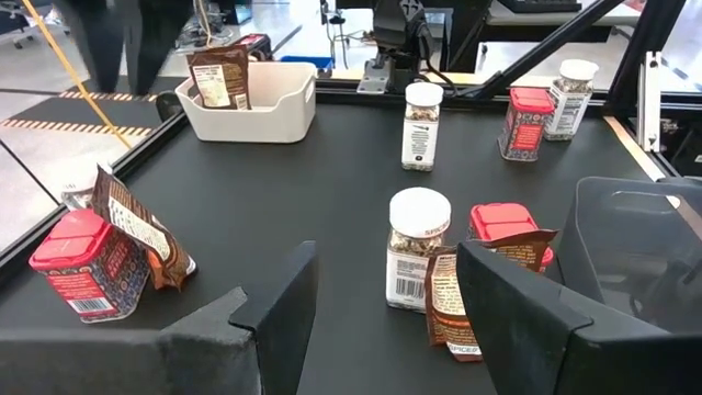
Q: Measuring in pixels up from the bottom edge of the photo, is the brown packet near [450, 313] at a greater height than the white-lidded jar near [418, 247]?
A: no
Q: If rows were numbered upward starting from the bottom edge, which of the brown packet near [450, 313] or the white-lidded jar near [418, 247] would be in a lower-numbered row?
A: the brown packet
